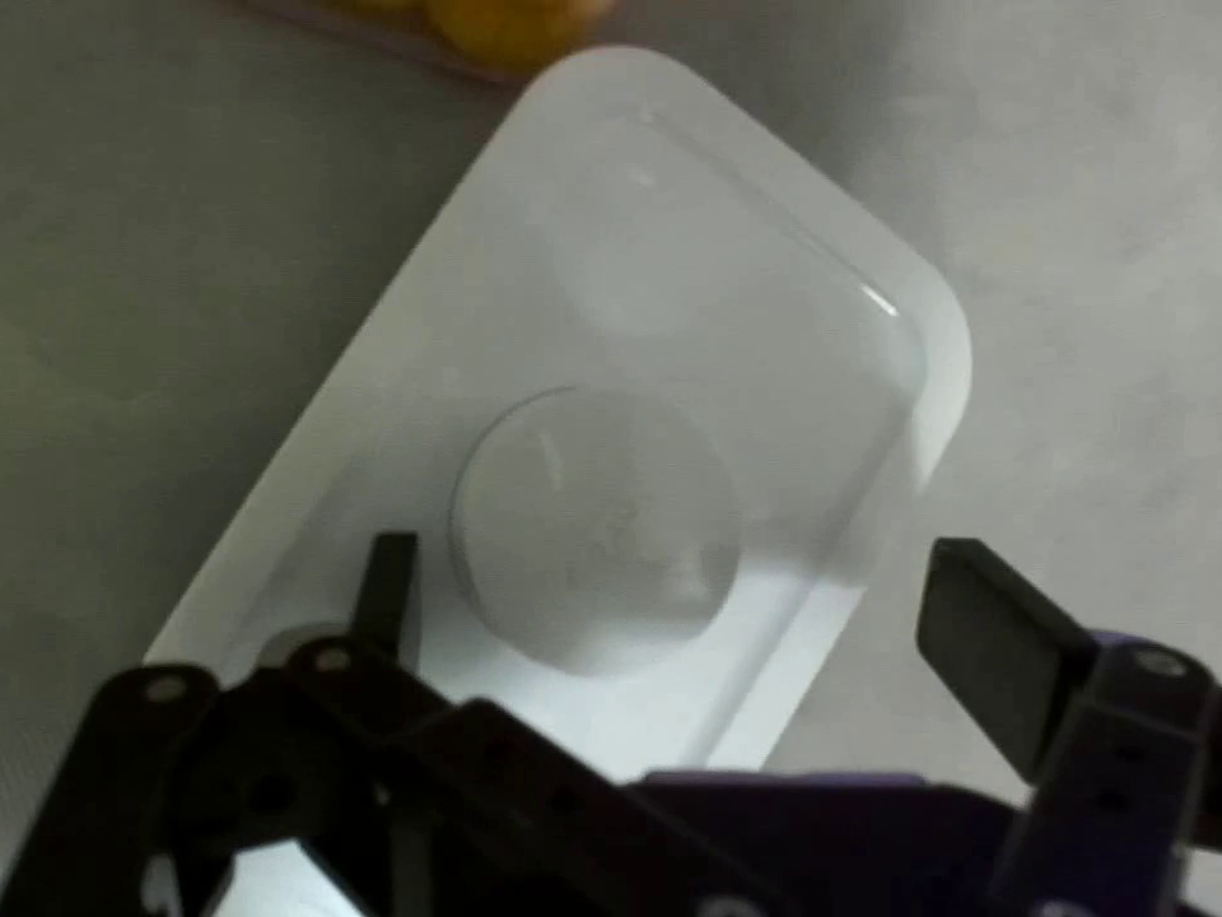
Measured in 3D, the distance from the lid near (709, 266) to the round button near (600, 529) is 0.057 metres.
The true width of the round button near (600, 529) is 0.056 metres.
The round button near (600, 529) is at a depth of 0.183 metres.
